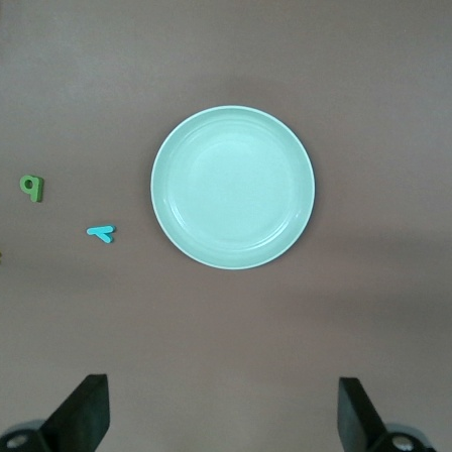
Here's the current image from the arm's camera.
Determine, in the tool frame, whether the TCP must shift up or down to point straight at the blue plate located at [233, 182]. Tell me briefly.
You'd move up.
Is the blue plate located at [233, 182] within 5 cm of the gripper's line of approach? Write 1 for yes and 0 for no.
0
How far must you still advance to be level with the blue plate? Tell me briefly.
About 34.1 cm along the axis.
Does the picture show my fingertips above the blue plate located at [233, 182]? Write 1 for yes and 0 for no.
0.
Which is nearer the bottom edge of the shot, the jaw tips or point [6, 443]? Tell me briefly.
Point [6, 443] is closer to the bottom edge than the jaw tips.
